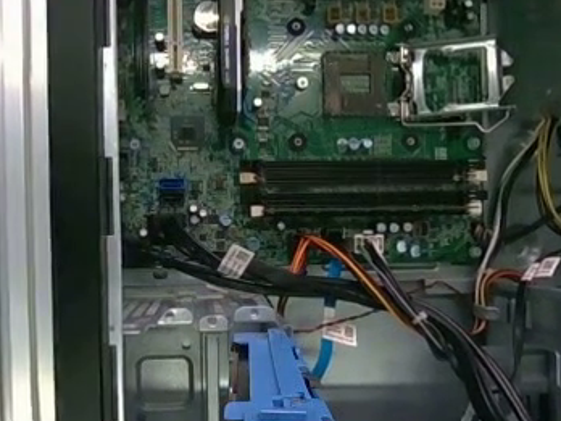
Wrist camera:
What's the range from the camera to point x=144, y=336? Roughly is fine. Spell it out.
Answer: Forty-two centimetres
Along the viewing direction, how far away is point x=495, y=384? Roughly is fine. Spell it out.
Answer: Thirty-five centimetres
Need depth of point x=453, y=194 from the camera. Roughly is fine. Spell it out.
Answer: Forty-three centimetres
